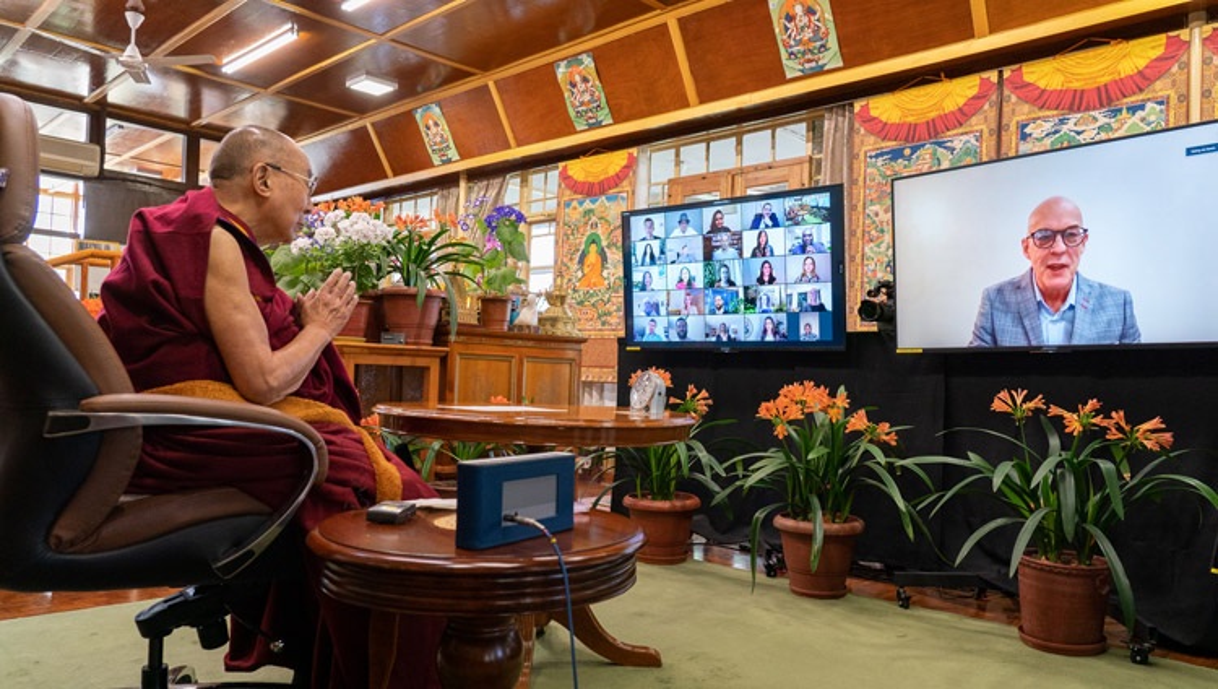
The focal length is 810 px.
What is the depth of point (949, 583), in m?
2.79
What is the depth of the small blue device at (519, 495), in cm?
107.3
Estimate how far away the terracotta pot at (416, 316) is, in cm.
318.0
